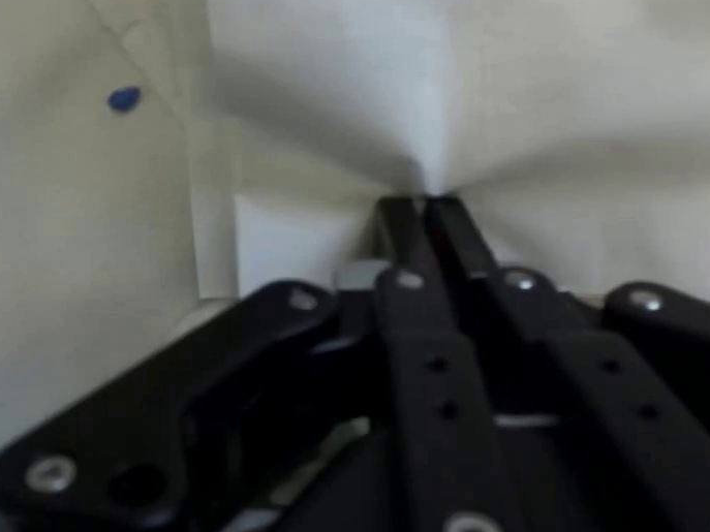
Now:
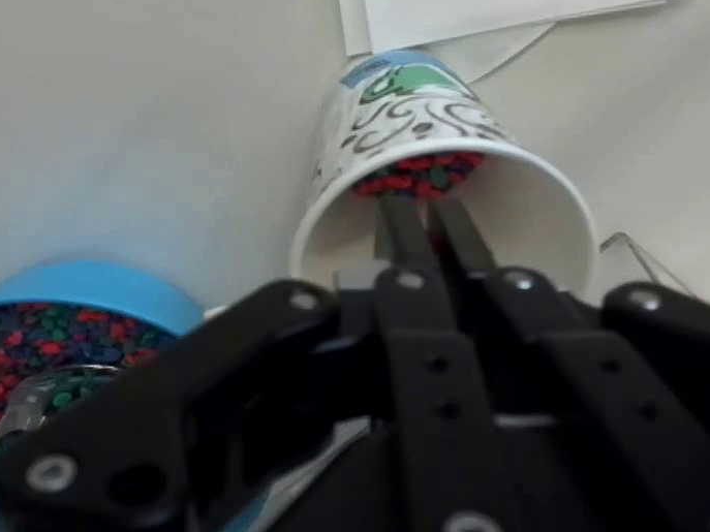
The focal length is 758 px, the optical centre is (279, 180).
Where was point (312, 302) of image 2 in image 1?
on the gripper
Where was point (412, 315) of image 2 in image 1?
on the gripper
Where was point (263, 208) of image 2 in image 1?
hidden
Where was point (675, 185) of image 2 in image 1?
hidden
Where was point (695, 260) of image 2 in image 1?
out of view
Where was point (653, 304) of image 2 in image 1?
on the gripper
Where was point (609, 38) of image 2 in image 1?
hidden
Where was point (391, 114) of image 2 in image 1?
out of view
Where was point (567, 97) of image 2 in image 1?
hidden
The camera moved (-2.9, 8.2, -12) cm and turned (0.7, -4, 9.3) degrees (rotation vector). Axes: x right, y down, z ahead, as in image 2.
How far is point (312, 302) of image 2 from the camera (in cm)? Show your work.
In image 1: it moves with the camera, so can't triangulate
Estimated depth: about 11.9 cm
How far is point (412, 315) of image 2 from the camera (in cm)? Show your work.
In image 1: it moves with the camera, so can't triangulate
Estimated depth: about 11.6 cm
